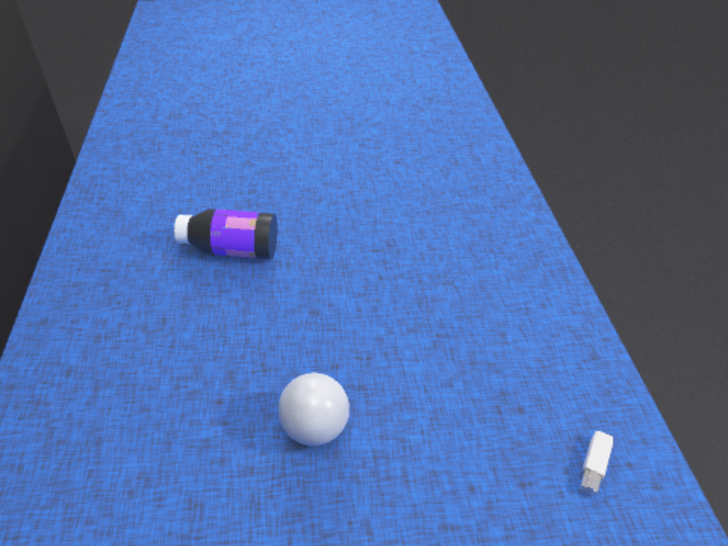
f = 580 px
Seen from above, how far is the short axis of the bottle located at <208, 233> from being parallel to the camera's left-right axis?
88°
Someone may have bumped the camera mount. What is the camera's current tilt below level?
45°
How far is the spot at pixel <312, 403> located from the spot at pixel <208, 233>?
24.1 centimeters
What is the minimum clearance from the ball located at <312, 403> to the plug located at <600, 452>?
18.5 centimeters
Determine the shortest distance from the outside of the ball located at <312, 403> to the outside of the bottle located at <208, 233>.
16.8 centimeters
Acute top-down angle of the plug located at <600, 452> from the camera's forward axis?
25°
